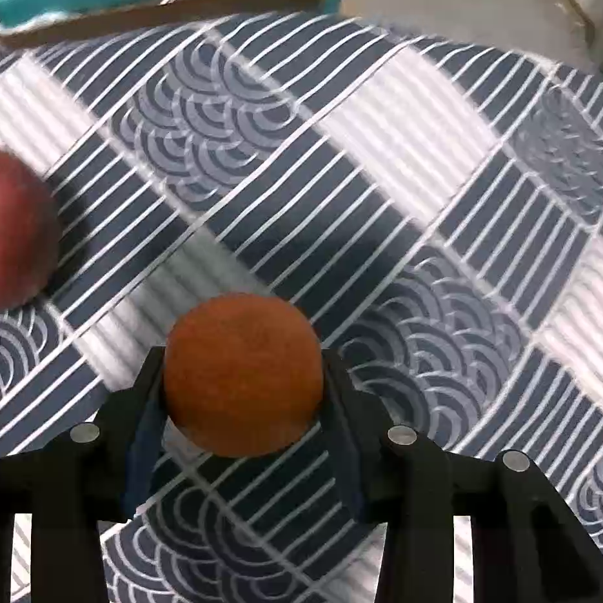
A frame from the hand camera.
the small orange width, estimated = 4.1 centimeters
distance from camera to the small orange = 9.4 centimeters
